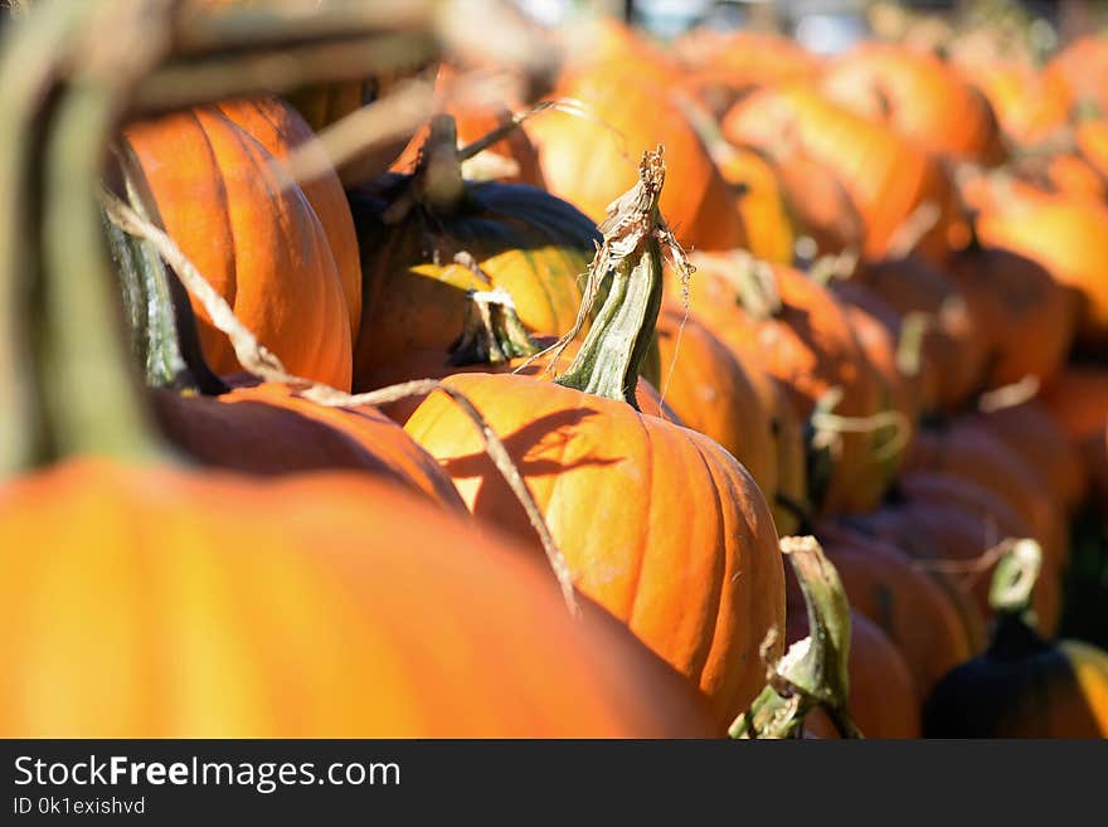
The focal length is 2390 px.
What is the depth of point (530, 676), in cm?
81.4
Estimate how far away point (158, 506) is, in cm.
80.9
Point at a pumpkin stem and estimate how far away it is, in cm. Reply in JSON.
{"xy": [625, 290], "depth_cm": 134.4}
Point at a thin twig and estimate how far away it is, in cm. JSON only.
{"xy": [331, 394], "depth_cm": 102.3}
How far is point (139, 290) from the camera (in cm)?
106.6
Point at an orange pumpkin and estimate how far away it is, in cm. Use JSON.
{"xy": [627, 481], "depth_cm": 126.9}
